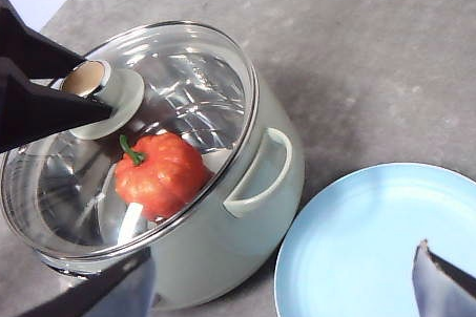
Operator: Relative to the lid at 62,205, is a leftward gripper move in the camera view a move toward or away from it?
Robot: Toward.
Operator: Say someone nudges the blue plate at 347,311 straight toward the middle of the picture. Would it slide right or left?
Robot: Left.
